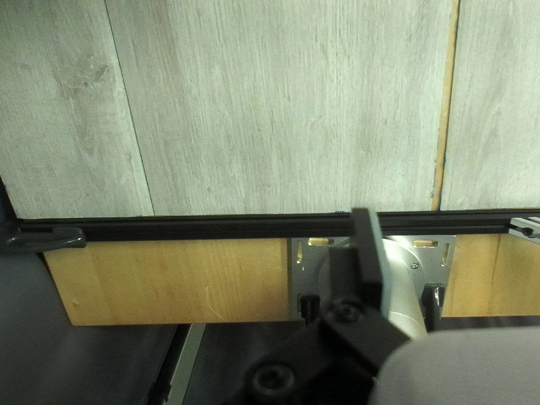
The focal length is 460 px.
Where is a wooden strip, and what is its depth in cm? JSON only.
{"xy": [198, 280], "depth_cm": 55.6}
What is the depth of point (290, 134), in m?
0.46
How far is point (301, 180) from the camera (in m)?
0.49
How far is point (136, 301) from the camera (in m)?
0.57
